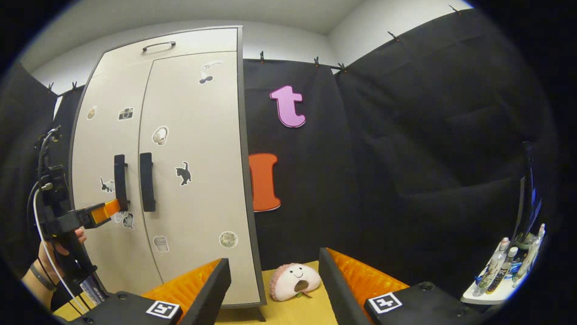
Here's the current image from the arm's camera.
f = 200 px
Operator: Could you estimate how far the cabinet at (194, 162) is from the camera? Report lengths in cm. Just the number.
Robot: 38.8
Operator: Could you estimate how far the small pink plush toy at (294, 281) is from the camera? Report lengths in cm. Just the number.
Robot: 61.1
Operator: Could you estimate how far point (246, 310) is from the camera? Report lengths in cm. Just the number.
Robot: 48.2
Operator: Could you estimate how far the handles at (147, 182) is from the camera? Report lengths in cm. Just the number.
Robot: 32.5
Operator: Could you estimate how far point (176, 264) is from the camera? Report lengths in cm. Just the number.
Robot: 33.1
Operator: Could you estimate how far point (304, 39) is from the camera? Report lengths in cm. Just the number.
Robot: 177.1
